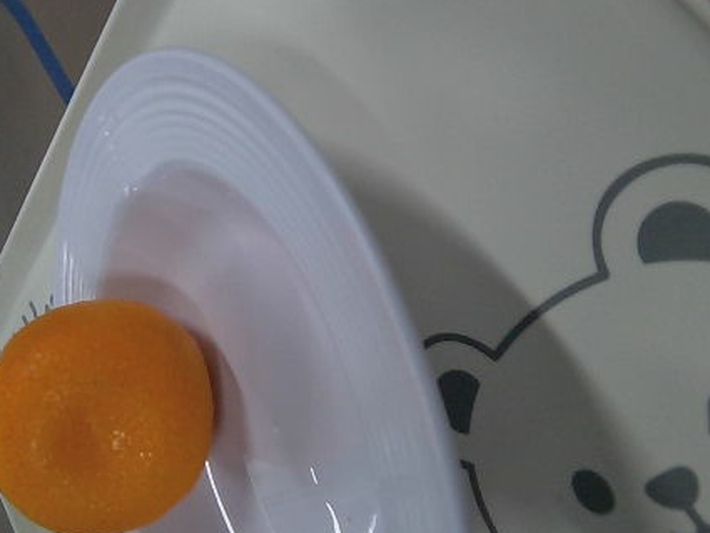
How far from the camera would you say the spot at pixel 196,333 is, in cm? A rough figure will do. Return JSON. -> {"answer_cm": 24}
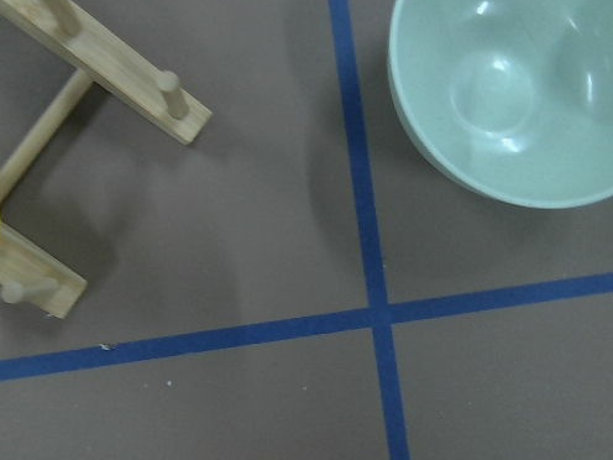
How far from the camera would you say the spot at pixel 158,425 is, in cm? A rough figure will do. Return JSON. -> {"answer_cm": 26}
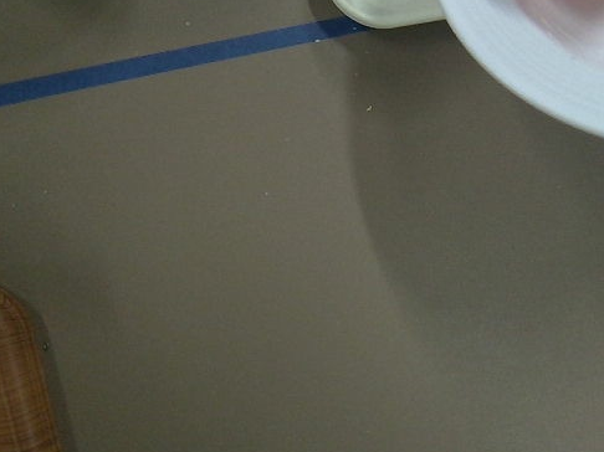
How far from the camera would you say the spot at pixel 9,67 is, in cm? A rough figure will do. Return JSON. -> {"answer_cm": 28}
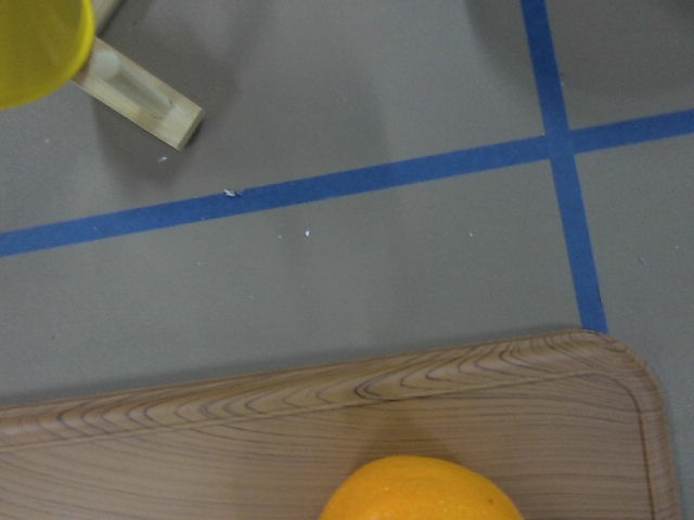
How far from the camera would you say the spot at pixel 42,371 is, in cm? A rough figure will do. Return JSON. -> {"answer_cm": 21}
